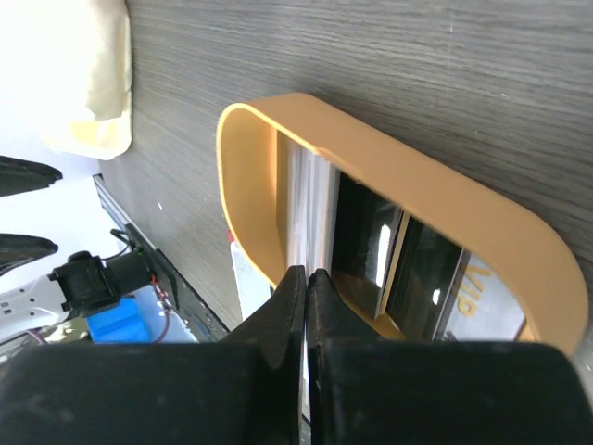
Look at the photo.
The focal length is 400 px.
Prompt: Estimate the distance from the camera to the surface at column 567, row 62.
Response: about 4.6 inches

Prompt: Does the surface at column 160, row 74 fall at a range of less than 30 inches from the camera? Answer yes or no.
Response: yes

Prompt: From where this photo was taken, how far away is the surface at column 554, row 306?
Response: about 4.5 inches

